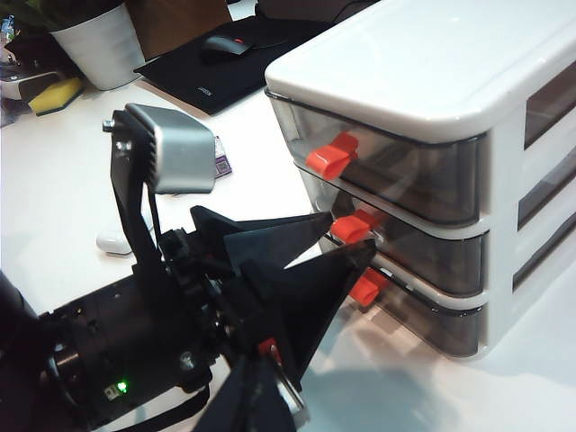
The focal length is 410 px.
Prompt: How close are the fingertips to the drawer at pixel x=431, y=99, distance-wise?
Response: 11.6 cm

